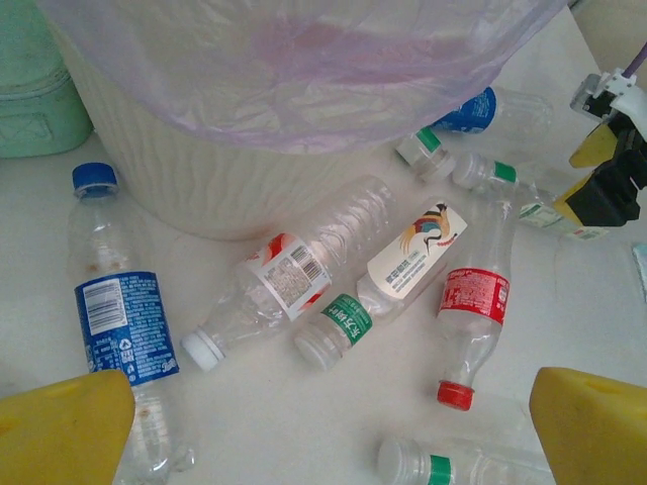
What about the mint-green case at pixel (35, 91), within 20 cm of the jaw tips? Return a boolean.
false
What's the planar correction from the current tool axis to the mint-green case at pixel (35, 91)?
left 20.0 cm / up 4.8 cm
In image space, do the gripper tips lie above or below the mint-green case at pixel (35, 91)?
below
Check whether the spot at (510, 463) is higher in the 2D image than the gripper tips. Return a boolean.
false
